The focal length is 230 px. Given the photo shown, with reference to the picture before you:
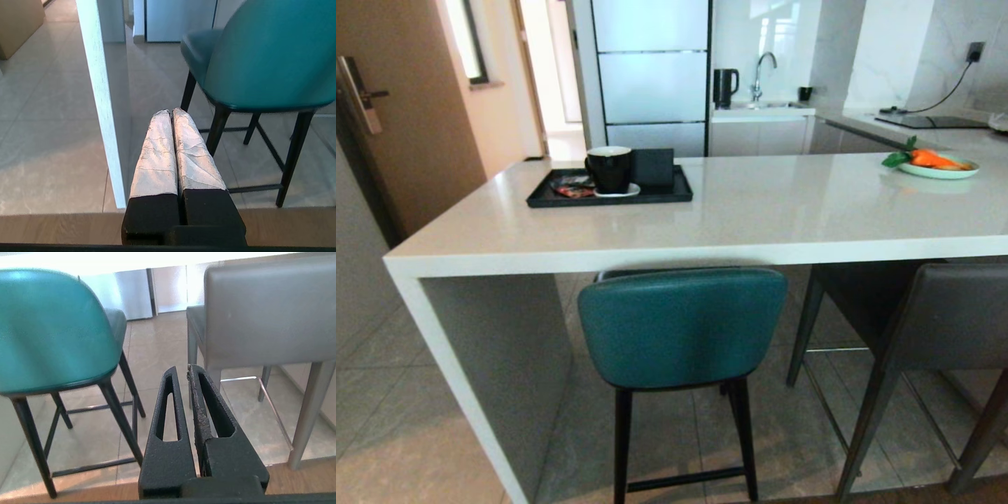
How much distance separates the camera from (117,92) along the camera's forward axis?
0.710 meters

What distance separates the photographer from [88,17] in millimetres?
437

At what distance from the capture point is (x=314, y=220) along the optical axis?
98.7cm

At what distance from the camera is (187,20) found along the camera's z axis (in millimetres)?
2158

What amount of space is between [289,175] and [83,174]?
0.882m

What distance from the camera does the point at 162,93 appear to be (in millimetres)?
1614

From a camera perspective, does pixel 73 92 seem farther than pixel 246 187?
Yes

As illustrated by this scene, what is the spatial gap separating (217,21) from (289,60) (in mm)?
2013

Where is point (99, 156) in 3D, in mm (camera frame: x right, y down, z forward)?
(-357, 155, 1156)

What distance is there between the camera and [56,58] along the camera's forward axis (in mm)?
1929

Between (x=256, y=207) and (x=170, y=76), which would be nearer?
(x=256, y=207)

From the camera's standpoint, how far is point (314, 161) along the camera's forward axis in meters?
1.225

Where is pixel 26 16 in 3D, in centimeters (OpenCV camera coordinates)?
(-144.9, -113.1, 221.6)

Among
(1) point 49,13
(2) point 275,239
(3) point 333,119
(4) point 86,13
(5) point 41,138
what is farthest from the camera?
(1) point 49,13

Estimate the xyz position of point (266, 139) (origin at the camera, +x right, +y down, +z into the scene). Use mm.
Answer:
(438, 62, 1056)

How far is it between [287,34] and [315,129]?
3.879ft

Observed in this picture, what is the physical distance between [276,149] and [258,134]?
12.8 centimetres

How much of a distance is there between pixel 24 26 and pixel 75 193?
2.034 m

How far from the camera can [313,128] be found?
1.421 metres

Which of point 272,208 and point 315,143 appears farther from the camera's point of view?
point 315,143

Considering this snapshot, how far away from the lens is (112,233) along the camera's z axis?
0.875 m

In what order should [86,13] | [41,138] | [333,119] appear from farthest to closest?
[333,119] → [41,138] → [86,13]

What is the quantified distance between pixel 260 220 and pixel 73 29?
2.544m
